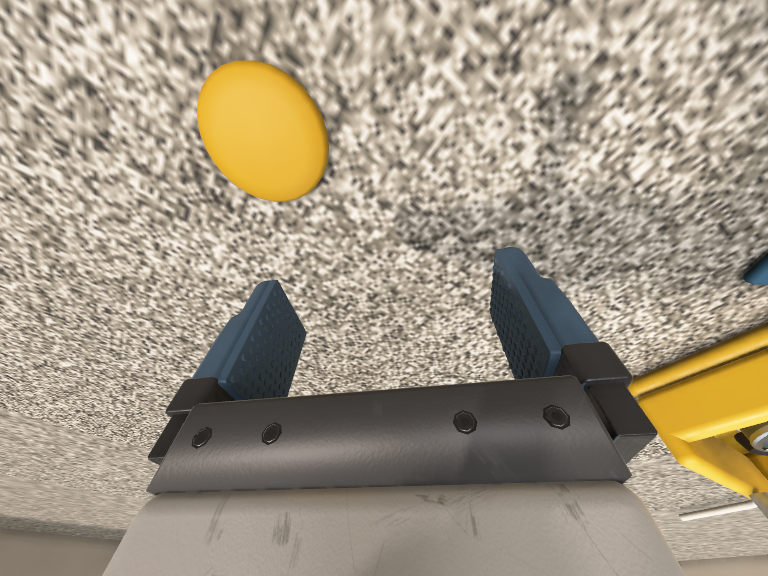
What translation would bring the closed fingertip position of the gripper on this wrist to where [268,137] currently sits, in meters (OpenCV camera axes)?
(-0.081, -0.107, 0.057)

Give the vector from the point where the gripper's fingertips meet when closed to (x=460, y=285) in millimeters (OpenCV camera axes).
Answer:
(78, -7, 156)

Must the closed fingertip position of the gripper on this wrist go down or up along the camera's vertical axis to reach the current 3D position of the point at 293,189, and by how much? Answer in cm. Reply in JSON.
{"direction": "up", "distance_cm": 8.0}

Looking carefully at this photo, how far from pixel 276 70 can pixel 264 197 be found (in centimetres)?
8.5

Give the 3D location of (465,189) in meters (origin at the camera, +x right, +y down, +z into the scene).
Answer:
(0.066, -0.080, 0.223)

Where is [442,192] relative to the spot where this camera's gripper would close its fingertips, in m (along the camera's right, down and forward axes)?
(0.046, -0.082, 0.094)

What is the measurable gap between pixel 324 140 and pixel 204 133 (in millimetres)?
82

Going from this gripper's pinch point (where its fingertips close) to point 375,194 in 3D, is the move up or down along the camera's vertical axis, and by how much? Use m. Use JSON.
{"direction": "up", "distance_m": 0.081}

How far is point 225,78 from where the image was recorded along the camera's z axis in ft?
0.56

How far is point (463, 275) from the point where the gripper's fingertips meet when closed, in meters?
0.17

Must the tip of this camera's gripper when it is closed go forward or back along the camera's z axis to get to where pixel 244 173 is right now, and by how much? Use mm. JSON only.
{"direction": "forward", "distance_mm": 73}

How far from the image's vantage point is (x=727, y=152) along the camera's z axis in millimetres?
201

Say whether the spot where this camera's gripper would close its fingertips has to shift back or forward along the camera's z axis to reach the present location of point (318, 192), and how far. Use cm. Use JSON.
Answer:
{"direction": "forward", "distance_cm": 9.6}

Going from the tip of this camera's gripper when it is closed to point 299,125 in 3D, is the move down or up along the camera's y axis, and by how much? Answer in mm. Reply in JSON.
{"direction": "up", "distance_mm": 112}

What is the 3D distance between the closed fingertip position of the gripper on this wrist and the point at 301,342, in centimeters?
5.1

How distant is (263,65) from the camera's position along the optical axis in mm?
169

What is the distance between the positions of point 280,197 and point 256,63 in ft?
0.27

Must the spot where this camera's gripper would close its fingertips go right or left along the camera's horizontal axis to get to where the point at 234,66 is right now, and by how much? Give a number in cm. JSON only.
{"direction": "left", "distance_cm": 9.3}

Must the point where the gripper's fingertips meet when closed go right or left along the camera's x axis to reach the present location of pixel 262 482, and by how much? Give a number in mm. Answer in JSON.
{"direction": "left", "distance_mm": 26}

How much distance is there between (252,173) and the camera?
0.671 ft
